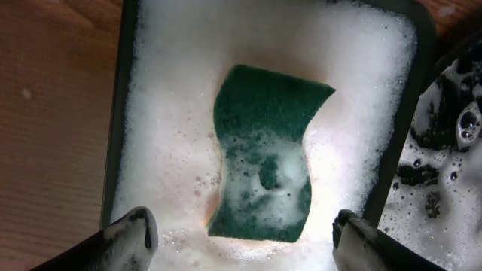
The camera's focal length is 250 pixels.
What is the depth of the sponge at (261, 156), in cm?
16.3
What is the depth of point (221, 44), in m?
0.149
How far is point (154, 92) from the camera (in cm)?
15.0
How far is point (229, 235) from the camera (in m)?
0.164
